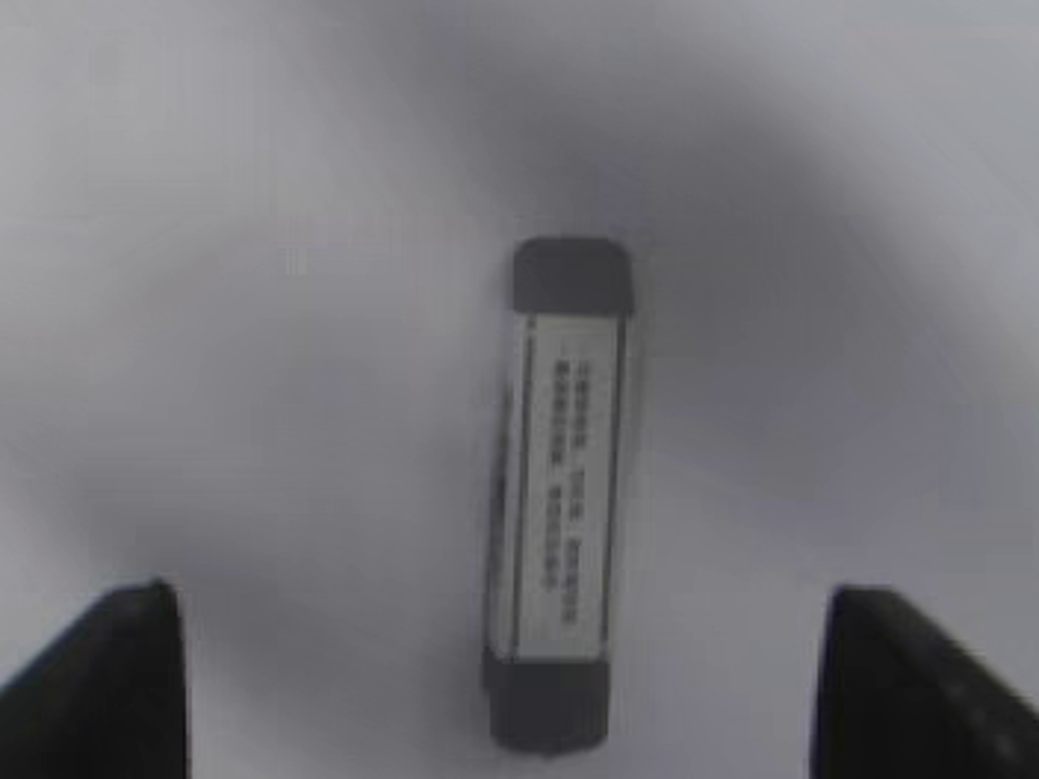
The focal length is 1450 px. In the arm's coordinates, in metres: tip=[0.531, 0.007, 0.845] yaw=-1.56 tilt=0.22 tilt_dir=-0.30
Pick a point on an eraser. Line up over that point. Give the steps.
Eraser: pixel (574, 299)
Spot straight below the gripper: (448, 460)
Error right in the image ≈ 0.016 m
Error up in the image ≈ 0.022 m
Image right, in the arm's axes = (cos(yaw), sin(yaw)) = (cos(-1.56), sin(-1.56)) = (0.011, -1.000)
Image up, in the arm's axes = (-sin(yaw), cos(yaw)) = (1.000, 0.011)
Move = error right · image right + error up · image up = 0.016 · (0.011, -1.000) + 0.022 · (1.000, 0.011) = (0.022, -0.016) m
Target = tip + move = (0.531, 0.007) + (0.022, -0.016) = (0.553, -0.009) m
Distance to move = √(0.022² + (-0.016)²) = 0.027 m
Already lined up (within 0.02 m)? 0.027 ≥ 0.02, so no
